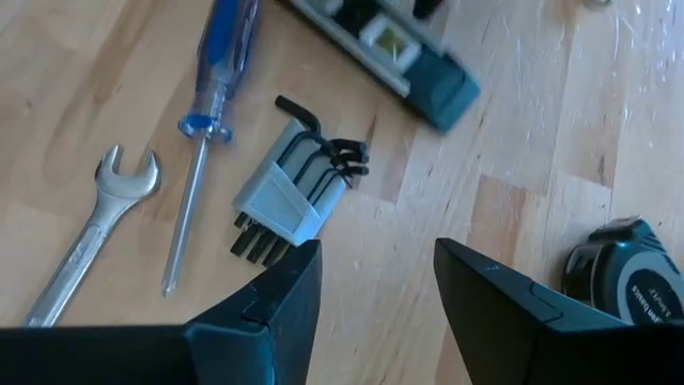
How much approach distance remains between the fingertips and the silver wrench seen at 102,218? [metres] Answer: About 0.053 metres along the axis.
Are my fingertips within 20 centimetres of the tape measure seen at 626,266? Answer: Yes
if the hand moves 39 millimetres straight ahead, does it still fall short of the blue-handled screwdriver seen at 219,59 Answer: Yes
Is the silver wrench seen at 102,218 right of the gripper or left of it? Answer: That's left.
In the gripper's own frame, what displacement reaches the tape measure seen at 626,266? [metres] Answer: The hand-frame displacement from the fingertips to the tape measure seen at 626,266 is 0.125 metres to the right, 0.037 metres down and 0.049 metres forward.
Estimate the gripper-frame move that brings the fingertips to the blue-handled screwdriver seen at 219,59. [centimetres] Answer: You'd move 7.5 centimetres to the left, 5.8 centimetres up and 8.8 centimetres forward.
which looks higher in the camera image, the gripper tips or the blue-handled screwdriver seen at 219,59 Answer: The blue-handled screwdriver seen at 219,59 is higher in the camera image.
